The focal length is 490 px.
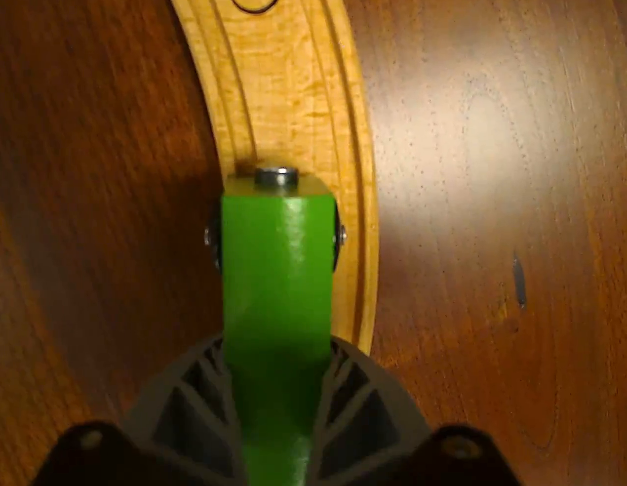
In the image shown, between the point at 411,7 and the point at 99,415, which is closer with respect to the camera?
the point at 411,7

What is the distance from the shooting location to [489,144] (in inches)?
5.42

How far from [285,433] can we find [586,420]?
0.390 ft

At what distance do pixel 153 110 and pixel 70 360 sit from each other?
0.08 metres

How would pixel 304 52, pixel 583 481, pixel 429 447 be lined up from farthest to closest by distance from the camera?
pixel 583 481
pixel 304 52
pixel 429 447

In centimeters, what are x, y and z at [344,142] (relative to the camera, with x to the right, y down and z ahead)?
(0.8, -2.6, 12.3)

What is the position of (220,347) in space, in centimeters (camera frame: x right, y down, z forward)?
(-2.1, 2.4, 10.7)

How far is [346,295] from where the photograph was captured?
133 mm

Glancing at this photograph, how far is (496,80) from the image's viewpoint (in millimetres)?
133

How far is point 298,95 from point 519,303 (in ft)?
0.31

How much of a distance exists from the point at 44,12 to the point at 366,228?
10.6 centimetres

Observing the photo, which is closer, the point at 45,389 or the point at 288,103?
the point at 288,103

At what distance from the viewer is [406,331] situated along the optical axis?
0.491ft

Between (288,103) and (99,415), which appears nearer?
(288,103)

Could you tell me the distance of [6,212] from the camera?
0.13 metres

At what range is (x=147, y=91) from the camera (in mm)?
126

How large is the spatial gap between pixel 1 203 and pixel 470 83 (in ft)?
0.46

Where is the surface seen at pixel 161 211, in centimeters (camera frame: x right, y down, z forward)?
(-4.3, -0.9, 13.4)

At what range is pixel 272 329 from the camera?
0.328ft

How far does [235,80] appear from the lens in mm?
118

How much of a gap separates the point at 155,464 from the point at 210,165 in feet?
0.28

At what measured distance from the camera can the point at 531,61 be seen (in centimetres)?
13.3

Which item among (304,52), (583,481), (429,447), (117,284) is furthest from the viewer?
(583,481)
